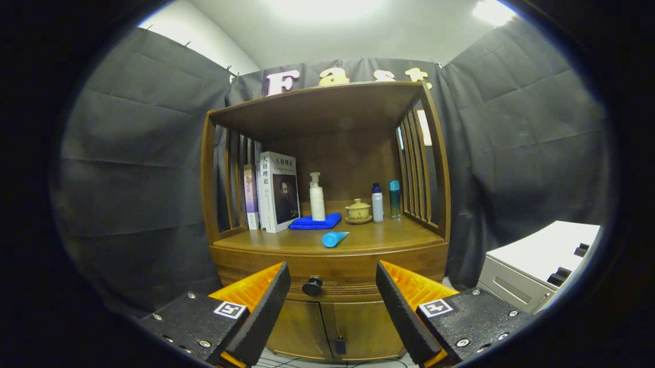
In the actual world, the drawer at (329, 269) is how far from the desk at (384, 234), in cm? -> 16.4cm.
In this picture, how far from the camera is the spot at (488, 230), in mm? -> 788mm.
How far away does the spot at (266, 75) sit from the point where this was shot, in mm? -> 1376mm.
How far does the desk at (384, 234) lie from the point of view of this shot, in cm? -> 40.4cm.
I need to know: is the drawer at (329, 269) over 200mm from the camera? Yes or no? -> Yes.
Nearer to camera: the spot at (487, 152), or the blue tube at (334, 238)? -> The blue tube at (334, 238).
